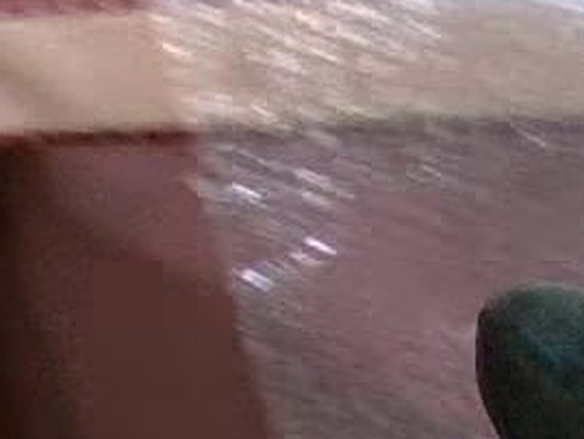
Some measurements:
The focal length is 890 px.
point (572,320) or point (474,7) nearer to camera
Point (572,320).
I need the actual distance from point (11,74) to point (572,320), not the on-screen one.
40.6 centimeters.
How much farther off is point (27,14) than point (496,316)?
33.5 centimeters.
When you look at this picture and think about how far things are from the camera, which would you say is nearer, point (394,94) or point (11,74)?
Point (394,94).
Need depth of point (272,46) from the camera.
39.0 centimeters.
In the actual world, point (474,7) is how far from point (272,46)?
8.4 centimeters.
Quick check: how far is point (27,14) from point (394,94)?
19.1 centimeters.
